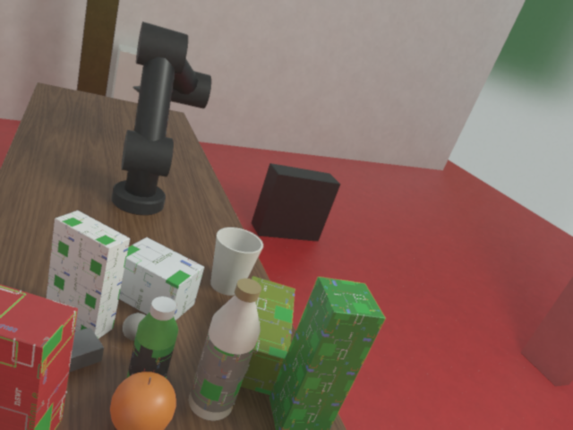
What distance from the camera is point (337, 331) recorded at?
1.698ft

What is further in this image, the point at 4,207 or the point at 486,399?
the point at 486,399

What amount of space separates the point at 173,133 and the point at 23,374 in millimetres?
1234

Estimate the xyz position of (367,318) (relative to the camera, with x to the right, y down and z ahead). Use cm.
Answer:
(9.4, 12.0, 51.7)

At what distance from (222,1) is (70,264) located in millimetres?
3014

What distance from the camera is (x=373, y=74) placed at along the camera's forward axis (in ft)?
13.79

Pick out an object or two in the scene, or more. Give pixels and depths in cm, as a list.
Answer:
- box (87, 270): 59.9 cm

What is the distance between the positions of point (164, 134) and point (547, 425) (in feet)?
6.17

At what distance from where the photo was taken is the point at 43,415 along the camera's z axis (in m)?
0.46

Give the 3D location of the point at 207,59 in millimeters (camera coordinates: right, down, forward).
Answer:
(-590, -1156, 3327)

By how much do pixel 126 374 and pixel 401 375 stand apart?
145.4cm

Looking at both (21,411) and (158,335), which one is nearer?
(21,411)

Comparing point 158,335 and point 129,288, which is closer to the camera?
point 158,335

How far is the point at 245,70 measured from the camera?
3.53m

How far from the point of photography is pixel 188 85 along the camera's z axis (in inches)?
42.86

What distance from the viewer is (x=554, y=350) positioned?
6.888 feet

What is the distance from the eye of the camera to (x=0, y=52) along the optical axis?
8.762 feet

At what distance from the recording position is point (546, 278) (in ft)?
10.85
